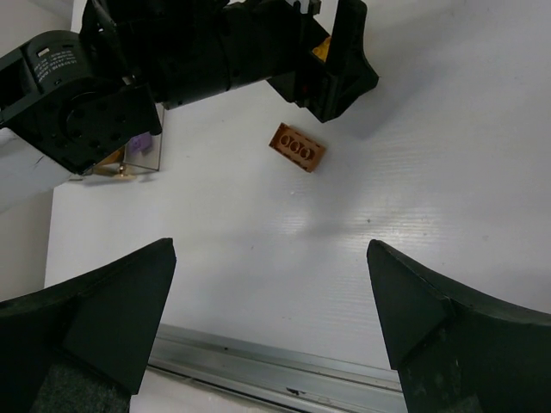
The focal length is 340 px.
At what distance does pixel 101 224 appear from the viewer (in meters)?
0.601

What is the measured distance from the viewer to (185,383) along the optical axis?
0.434m

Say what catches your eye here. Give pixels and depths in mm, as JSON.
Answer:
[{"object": "metal rail", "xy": [275, 362], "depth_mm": 376}]

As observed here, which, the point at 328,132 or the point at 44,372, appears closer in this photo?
the point at 44,372

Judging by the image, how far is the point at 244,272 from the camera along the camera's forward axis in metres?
0.406

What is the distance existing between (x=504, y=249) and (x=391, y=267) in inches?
7.95

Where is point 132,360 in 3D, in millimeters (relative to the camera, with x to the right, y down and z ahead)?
(-49, 51, 109)

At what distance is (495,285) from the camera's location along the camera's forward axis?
0.264 m

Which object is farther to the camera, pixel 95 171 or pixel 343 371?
pixel 95 171

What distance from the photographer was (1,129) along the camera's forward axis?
0.180 meters

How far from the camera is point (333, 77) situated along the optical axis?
0.868ft

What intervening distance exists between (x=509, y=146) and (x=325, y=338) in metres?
0.240

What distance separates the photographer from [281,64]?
10.43 inches

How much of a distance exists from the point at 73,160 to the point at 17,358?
18.1cm

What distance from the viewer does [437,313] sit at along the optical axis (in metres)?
0.081

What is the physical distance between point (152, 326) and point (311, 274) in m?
0.245

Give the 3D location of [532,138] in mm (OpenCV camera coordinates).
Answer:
(195, -52, 262)

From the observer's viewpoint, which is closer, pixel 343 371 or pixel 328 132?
pixel 343 371
